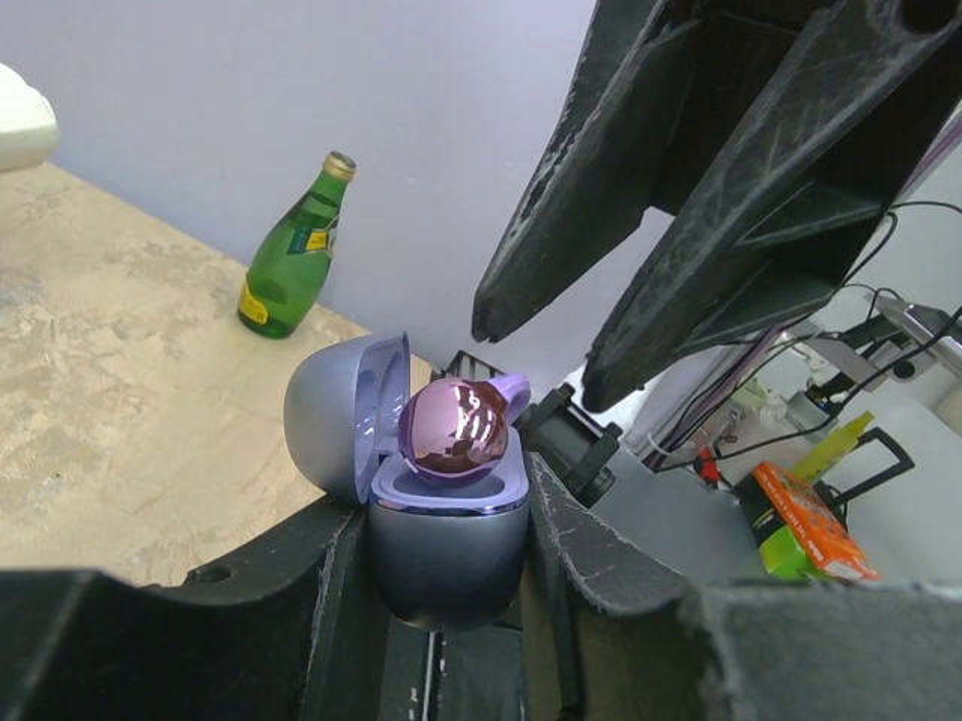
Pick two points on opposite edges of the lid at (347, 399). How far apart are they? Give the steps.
Real size ≈ 2.7 cm
Endpoints: (347, 341), (347, 502)
Size in the image = 502 - 341 = 161 px
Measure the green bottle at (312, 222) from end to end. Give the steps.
Real size ≈ 18.8 cm
Endpoints: (258, 332), (346, 156)
Size in the image = √((346 - 258)² + (332 - 156)²) = 197 px
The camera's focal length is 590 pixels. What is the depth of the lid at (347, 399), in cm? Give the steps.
Distance = focal length × real size / size in the image = 590 × 2.7 / 161 = 9.9 cm
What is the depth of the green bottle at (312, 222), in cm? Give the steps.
Distance = focal length × real size / size in the image = 590 × 18.8 / 197 = 56.3 cm
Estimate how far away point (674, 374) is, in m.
0.771
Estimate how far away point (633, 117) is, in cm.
12.0
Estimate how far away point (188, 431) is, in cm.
43.0
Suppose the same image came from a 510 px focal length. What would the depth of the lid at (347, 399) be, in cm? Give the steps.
Distance = focal length × real size / size in the image = 510 × 2.7 / 161 = 8.6 cm
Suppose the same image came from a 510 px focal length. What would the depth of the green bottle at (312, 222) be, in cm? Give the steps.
Distance = focal length × real size / size in the image = 510 × 18.8 / 197 = 48.7 cm
